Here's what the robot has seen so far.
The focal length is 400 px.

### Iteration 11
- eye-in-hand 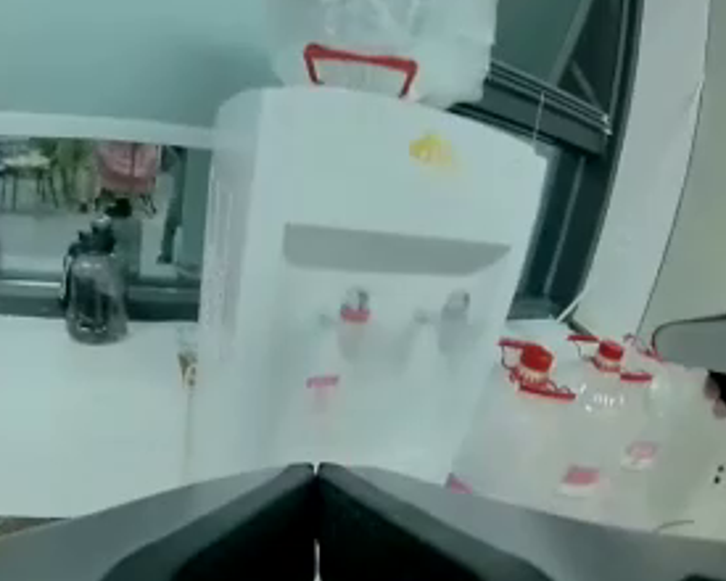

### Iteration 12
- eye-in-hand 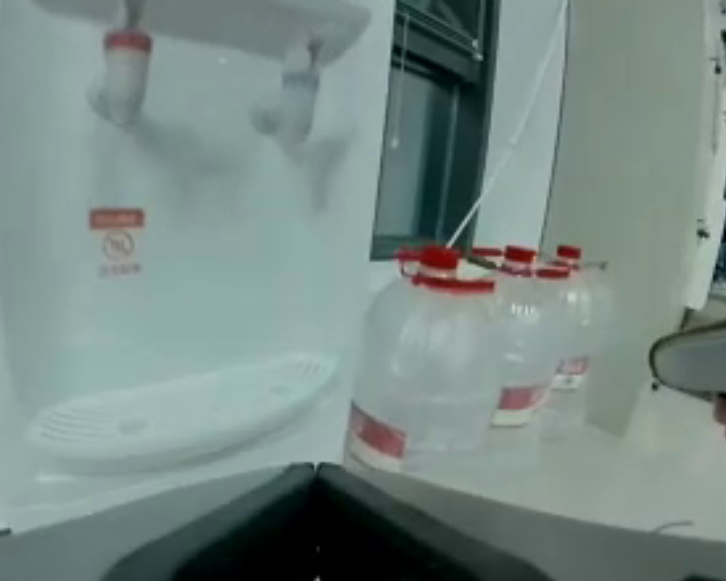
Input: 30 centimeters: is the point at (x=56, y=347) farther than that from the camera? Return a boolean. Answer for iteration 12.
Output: false
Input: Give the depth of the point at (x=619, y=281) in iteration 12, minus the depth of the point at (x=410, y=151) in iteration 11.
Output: 77.8 centimeters
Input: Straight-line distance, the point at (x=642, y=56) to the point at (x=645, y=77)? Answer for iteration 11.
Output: 7.9 centimeters
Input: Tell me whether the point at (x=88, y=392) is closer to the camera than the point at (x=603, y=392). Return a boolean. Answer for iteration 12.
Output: true
